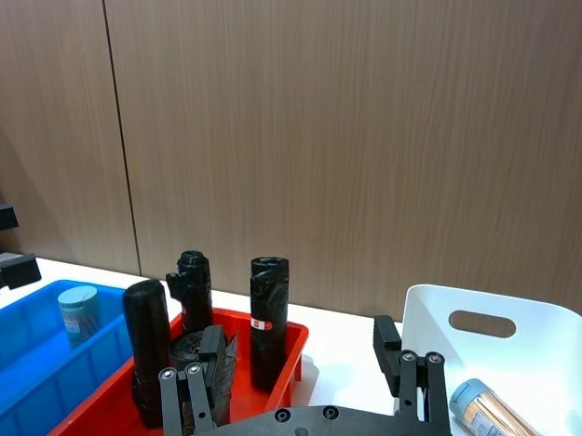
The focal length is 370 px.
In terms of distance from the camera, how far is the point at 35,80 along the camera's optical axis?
670mm

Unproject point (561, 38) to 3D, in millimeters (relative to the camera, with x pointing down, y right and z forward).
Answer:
(-212, 318, 428)

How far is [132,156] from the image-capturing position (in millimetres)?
665

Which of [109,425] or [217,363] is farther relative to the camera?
[109,425]

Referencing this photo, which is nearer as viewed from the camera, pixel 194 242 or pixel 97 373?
pixel 97 373

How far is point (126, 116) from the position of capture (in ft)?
2.113

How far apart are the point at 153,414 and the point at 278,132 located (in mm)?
409

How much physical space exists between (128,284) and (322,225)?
1.324ft

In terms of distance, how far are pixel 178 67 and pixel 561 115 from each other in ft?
1.800

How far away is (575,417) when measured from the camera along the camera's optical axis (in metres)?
0.395

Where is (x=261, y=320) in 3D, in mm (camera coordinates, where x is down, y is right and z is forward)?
(120, -35, 430)

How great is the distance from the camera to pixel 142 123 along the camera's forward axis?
63.8cm

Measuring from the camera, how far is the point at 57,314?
566 mm

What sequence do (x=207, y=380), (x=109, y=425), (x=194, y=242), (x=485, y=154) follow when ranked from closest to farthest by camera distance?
1. (x=207, y=380)
2. (x=109, y=425)
3. (x=485, y=154)
4. (x=194, y=242)

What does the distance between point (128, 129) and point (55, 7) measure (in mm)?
228

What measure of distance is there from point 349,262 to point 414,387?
477 mm

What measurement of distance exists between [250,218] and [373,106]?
270 mm

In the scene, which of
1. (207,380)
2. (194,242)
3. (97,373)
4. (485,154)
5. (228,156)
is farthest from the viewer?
(194,242)

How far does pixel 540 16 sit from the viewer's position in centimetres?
42.8

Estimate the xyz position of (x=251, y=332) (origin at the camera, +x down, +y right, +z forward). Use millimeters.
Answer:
(138, -47, 442)

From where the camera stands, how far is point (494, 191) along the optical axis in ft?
1.639

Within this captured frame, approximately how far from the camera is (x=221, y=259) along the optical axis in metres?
0.674

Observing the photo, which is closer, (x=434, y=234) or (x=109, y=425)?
(x=109, y=425)
